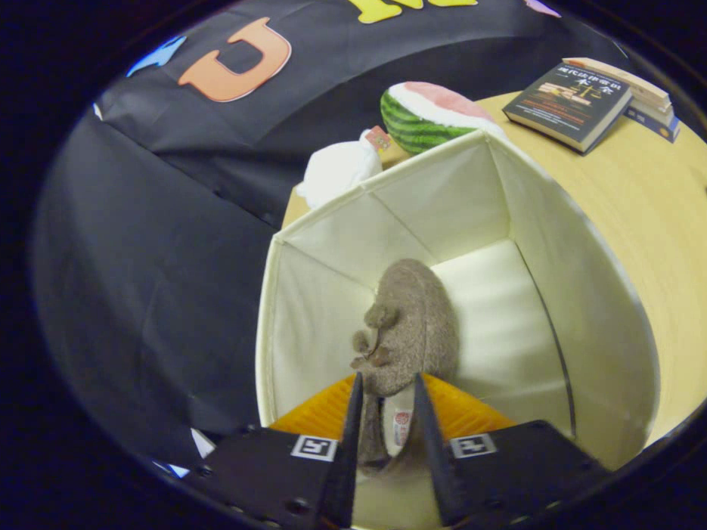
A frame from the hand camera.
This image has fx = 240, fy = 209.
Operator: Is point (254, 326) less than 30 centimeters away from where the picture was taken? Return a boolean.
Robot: False
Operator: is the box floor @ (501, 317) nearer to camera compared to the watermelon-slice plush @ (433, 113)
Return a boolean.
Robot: True
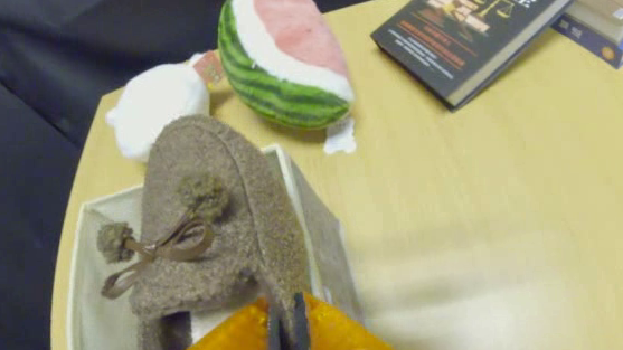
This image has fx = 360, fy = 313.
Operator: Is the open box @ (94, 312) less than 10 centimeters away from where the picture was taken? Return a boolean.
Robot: False
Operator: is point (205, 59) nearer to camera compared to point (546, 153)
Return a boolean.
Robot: False
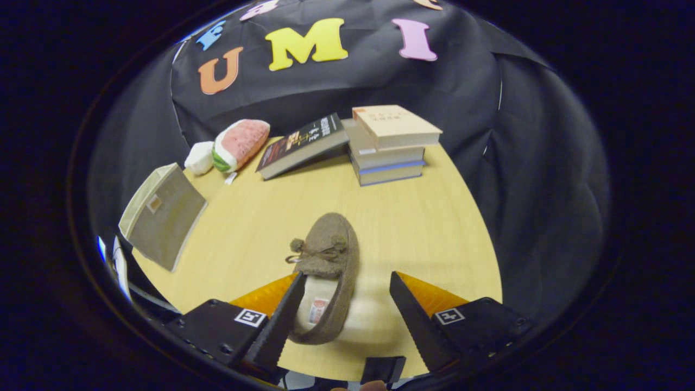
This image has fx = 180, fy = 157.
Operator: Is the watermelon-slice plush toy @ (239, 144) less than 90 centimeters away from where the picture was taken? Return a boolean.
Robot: True
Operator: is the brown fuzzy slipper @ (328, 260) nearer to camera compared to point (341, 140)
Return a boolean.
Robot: True
